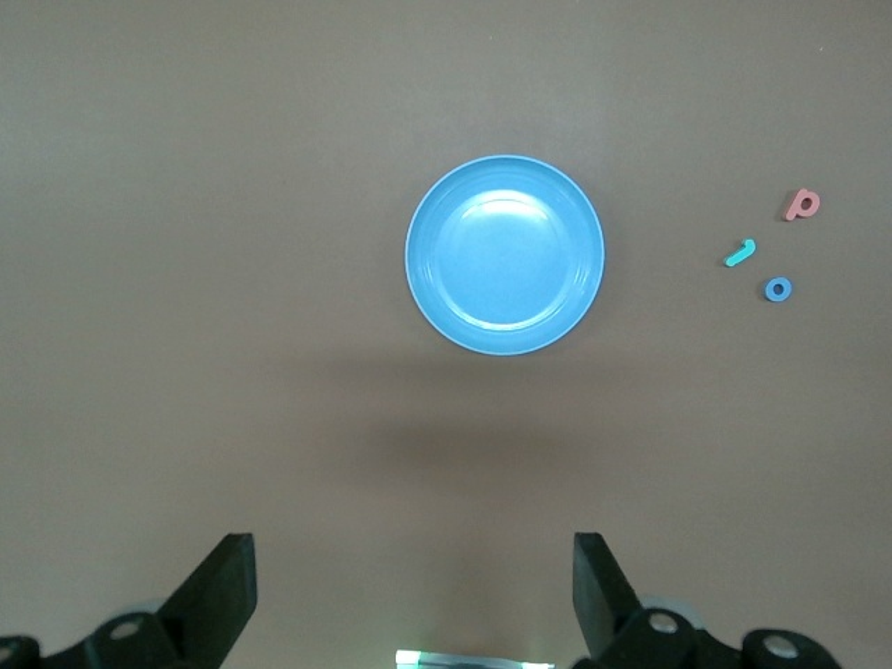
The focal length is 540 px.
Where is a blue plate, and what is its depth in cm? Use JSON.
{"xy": [505, 254], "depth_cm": 55.6}
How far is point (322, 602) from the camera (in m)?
0.66
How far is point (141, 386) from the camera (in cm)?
61.7
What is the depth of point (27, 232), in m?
0.59
